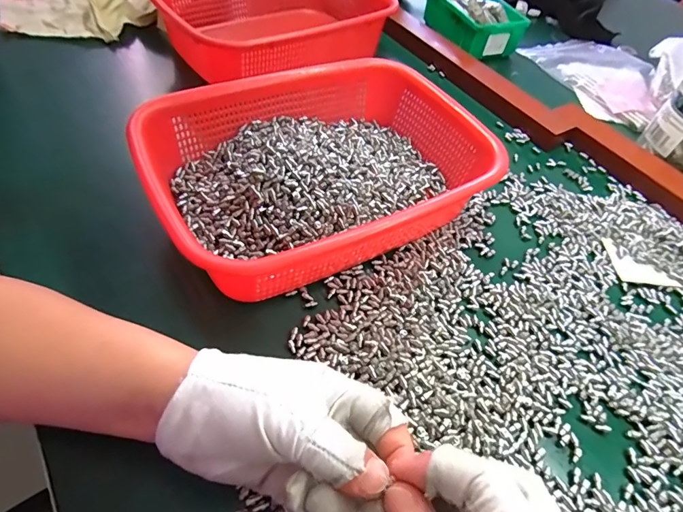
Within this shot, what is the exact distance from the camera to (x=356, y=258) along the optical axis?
0.335m

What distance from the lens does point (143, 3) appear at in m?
0.568

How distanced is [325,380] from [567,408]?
0.630 feet

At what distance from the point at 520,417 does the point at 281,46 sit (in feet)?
1.419

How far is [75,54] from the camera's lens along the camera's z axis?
1.744 ft

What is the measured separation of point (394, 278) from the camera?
34.3 centimetres

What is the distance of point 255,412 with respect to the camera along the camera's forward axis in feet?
0.603

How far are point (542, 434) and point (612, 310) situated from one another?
0.138 metres

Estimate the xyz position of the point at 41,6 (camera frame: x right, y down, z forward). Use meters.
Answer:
(-0.403, -0.335, 0.549)

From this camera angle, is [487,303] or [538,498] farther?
[487,303]

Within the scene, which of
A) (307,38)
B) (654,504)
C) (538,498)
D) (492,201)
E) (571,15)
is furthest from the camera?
(571,15)

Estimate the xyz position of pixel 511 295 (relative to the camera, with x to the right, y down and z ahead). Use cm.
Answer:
(14.4, 3.3, 34.5)

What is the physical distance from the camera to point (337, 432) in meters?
0.187

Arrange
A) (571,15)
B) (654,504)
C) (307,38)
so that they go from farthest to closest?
1. (571,15)
2. (307,38)
3. (654,504)

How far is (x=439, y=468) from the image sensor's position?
0.548 ft

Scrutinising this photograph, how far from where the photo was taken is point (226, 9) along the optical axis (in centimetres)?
59.8

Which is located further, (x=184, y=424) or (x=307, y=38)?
(x=307, y=38)

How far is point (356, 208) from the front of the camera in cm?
35.2

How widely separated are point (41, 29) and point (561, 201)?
0.650 metres

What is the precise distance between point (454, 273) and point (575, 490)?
0.560ft

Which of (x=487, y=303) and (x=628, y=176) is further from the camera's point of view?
(x=628, y=176)

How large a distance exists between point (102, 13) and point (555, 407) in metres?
0.706

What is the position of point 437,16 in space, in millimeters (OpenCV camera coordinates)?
(148, -370, 633)
